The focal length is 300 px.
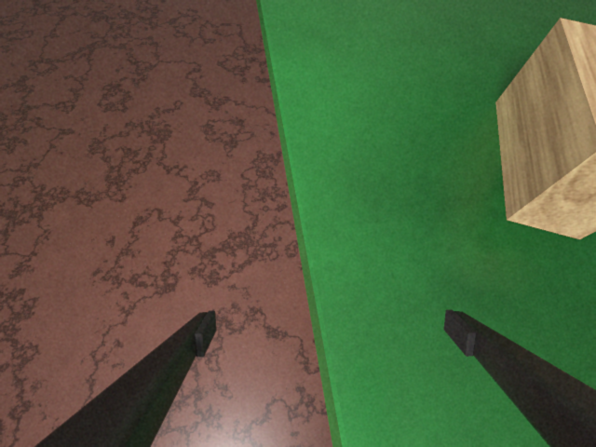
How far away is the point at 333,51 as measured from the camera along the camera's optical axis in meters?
0.27

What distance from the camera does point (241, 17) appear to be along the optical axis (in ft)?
5.66

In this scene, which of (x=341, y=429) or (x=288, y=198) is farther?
(x=288, y=198)

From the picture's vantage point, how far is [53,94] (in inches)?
51.27

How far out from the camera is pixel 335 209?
183 mm

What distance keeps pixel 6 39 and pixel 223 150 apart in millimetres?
1277

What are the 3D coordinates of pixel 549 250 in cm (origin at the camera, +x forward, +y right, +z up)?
(18.1, 15.0, -1.6)

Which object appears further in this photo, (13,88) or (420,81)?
(13,88)

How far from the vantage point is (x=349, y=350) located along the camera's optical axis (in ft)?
0.47

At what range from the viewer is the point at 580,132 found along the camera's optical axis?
5.89 inches

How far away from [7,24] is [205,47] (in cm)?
98.6

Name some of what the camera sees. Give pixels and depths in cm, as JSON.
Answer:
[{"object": "block", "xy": [552, 134], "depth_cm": 16.9}]

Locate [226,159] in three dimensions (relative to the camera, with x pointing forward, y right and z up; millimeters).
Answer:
(1197, -281, 252)

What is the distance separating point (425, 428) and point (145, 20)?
209.8cm

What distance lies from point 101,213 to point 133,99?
58.8 cm

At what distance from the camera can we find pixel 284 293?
3.106 feet

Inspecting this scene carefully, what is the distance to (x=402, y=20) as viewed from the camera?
0.30 meters

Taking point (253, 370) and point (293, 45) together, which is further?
point (253, 370)
